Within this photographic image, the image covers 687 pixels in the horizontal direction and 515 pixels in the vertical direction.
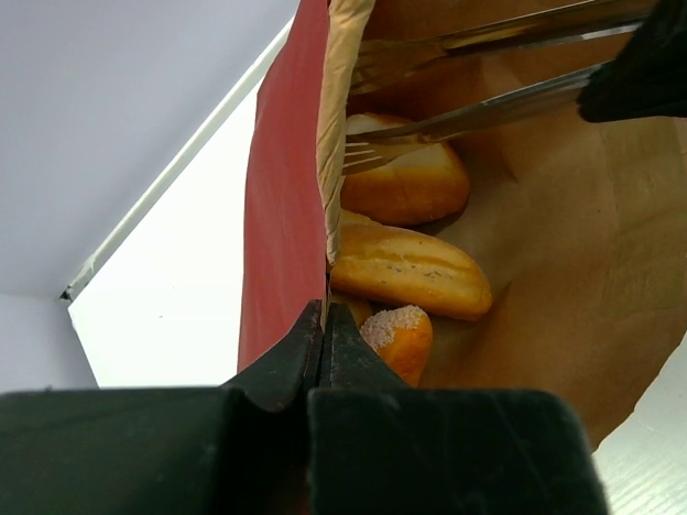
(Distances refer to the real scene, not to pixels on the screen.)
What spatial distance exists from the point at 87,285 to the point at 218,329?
26.0 cm

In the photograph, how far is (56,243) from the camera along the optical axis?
571mm

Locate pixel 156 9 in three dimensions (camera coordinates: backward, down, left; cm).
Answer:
(-44.3, -25.6, 19.3)

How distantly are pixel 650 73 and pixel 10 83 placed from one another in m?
0.513

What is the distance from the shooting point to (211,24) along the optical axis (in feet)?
1.601

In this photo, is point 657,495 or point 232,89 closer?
point 657,495

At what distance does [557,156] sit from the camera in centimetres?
31.2

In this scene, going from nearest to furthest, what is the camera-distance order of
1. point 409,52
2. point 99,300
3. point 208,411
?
point 208,411, point 409,52, point 99,300

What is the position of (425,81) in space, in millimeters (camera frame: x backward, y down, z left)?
(-327, -134, -62)

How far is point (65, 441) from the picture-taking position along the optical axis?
0.106 ft

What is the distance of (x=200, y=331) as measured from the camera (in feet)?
1.582

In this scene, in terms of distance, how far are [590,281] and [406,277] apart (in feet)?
0.388

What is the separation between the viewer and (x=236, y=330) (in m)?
0.460

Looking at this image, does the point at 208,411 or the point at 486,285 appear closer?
the point at 208,411

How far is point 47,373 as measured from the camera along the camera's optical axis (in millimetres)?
537

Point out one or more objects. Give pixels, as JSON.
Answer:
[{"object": "bag", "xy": [280, 211]}]

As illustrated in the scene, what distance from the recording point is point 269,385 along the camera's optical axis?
0.257 feet

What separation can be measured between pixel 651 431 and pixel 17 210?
658 millimetres
